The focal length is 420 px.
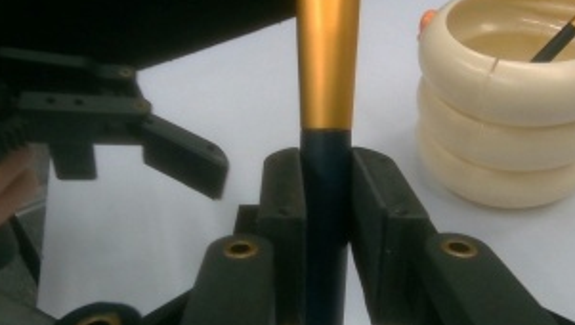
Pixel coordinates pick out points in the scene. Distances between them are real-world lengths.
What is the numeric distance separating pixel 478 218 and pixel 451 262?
0.671 ft

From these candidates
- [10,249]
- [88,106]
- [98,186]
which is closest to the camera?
[88,106]

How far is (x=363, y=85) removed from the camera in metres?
0.351

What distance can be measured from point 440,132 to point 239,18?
0.340m

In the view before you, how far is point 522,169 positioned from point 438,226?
0.058 metres

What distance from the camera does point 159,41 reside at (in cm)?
48.8

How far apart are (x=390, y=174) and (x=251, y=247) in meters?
0.034

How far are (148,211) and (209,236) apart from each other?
0.185 feet

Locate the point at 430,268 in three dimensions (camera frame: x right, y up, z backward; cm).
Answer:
(2.2, -1.6, -6.3)

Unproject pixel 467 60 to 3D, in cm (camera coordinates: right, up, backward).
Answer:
(8.6, 4.9, -19.7)

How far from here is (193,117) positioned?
363mm

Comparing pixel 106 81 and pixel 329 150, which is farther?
pixel 106 81

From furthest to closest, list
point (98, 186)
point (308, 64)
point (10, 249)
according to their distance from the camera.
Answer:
point (98, 186) → point (10, 249) → point (308, 64)

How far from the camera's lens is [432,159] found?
0.256 meters

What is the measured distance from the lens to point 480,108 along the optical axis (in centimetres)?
19.9

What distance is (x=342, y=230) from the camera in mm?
91

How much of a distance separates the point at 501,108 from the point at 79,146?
0.187 metres

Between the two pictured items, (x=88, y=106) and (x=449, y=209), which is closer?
(x=88, y=106)

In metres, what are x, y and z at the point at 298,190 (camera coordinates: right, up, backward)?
(0.002, -0.005, -0.077)

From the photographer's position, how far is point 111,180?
32.8cm

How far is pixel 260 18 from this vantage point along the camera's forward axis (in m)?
0.504

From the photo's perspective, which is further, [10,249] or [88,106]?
[10,249]

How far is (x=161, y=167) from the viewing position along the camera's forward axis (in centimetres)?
17.6
